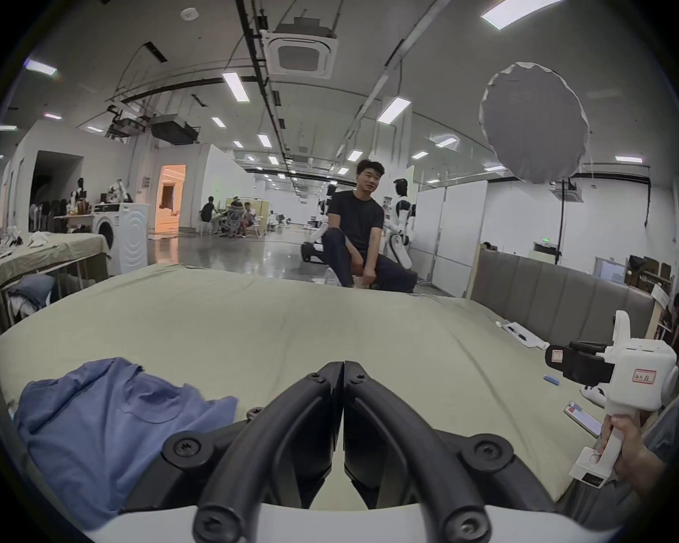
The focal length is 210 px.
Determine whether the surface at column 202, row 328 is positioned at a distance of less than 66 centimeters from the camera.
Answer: Yes
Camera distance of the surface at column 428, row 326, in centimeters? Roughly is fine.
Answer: Somewhere near 75 centimeters.
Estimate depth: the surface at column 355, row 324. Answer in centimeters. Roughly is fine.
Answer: Depth: 69 centimeters.
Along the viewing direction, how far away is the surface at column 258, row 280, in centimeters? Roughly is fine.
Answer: Approximately 100 centimeters.
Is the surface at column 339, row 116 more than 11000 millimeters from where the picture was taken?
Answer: No
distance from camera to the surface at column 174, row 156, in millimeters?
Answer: It's 4989 millimeters away.
